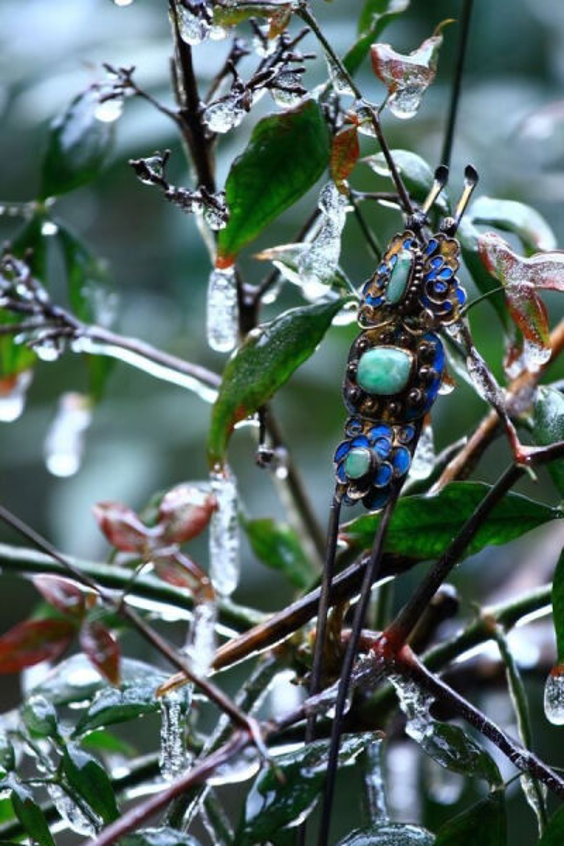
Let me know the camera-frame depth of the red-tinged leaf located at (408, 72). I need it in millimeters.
363 millimeters.
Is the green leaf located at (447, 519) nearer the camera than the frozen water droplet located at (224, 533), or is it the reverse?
I'd say the green leaf.
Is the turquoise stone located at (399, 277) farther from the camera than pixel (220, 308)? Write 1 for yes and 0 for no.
0
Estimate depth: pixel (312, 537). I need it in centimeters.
It's roughly 54.8 centimeters from the lens.
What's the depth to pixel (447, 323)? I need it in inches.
I'd say 13.5 inches.
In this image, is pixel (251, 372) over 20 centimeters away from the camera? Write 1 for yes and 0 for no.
1
